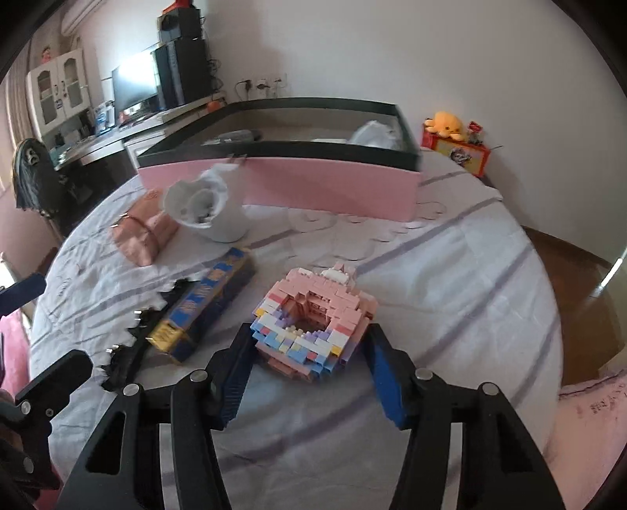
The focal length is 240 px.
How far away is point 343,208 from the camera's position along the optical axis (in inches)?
7.35

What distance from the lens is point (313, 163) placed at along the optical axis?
0.17 metres

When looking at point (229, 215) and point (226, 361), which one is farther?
point (229, 215)

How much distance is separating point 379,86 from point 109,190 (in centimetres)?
189.5

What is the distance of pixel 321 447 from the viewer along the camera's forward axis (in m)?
0.08

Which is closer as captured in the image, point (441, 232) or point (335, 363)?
point (335, 363)

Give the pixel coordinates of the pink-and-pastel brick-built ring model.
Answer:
(314,314)

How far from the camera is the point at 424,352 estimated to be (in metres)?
0.11

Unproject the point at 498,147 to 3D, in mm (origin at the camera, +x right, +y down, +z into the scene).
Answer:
(1064, -680, 913)

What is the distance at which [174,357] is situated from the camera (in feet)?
0.34

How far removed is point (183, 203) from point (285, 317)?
0.371 ft

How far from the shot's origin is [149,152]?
206 millimetres

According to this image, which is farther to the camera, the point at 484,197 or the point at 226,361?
the point at 484,197

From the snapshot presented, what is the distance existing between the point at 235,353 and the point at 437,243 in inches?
6.05

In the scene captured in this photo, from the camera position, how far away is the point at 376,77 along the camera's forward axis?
2.864ft

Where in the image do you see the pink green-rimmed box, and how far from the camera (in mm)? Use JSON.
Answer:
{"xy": [333, 184], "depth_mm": 174}

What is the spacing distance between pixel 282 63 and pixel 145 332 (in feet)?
4.38

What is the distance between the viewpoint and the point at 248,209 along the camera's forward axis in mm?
201

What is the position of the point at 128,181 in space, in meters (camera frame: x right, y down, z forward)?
(-0.280, -0.136, 0.281)
